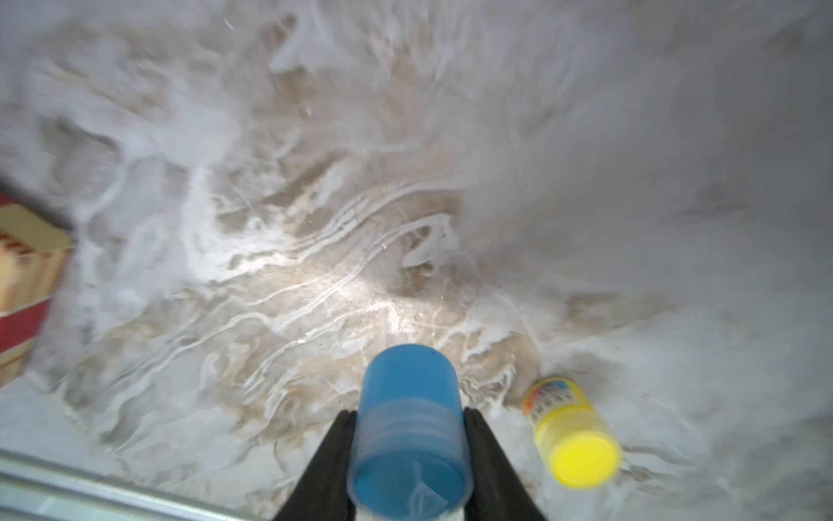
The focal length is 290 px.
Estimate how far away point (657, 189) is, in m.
0.13
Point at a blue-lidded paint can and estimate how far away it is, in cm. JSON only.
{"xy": [409, 474], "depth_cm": 7.2}
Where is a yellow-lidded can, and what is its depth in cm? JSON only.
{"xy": [577, 443], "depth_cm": 12.9}
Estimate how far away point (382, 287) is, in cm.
14.5
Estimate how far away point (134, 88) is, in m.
0.12
